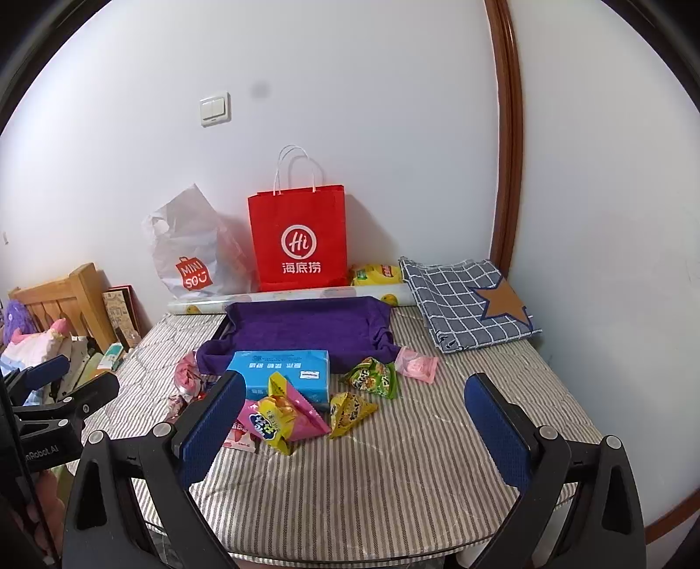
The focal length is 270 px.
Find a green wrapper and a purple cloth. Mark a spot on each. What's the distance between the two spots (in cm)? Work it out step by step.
Green wrapper: at (372, 376), depth ~ 39.4 cm
Purple cloth: at (351, 328), depth ~ 55.3 cm
Difference in the image plane ~ 6.5 cm
Depth difference = 55.3 - 39.4 = 15.9 cm
Distance = sqrt(difference in the image plane**2 + depth difference**2) = sqrt(6.5**2 + 15.9**2) = 17.2 cm
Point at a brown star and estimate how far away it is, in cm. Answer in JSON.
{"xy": [502, 299], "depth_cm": 58.0}
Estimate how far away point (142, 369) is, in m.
0.418
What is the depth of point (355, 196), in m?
0.674
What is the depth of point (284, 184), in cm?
64.5
